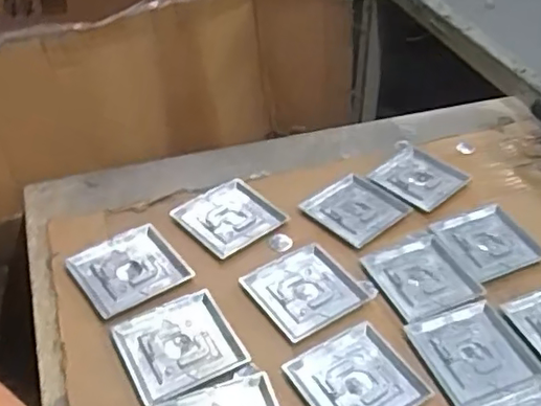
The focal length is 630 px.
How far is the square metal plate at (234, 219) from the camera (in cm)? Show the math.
Edges: (169, 215), (286, 219)
Physical span: about 12.3 cm
Apparent span = sqrt((286 - 169)^2 + (219 - 215)^2) = 117 px
Distance = focal length * physical span / apparent span = 630 * 12.3 / 117 = 66.2 cm
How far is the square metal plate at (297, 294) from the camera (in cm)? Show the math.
Edges: (239, 279), (370, 298)
Physical span: about 12.4 cm
Apparent span = sqrt((370 - 239)^2 + (298 - 279)^2) = 132 px
Distance = focal length * physical span / apparent span = 630 * 12.4 / 132 = 59.2 cm
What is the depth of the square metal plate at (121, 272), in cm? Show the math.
Edges: (81, 291), (172, 247)
Physical span: about 9.6 cm
Apparent span = sqrt((172 - 81)^2 + (291 - 247)^2) = 101 px
Distance = focal length * physical span / apparent span = 630 * 9.6 / 101 = 59.9 cm
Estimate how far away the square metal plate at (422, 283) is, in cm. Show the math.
Edges: (360, 258), (483, 293)
Physical span: about 12.4 cm
Apparent span = sqrt((483 - 360)^2 + (293 - 258)^2) = 128 px
Distance = focal length * physical span / apparent span = 630 * 12.4 / 128 = 61.0 cm
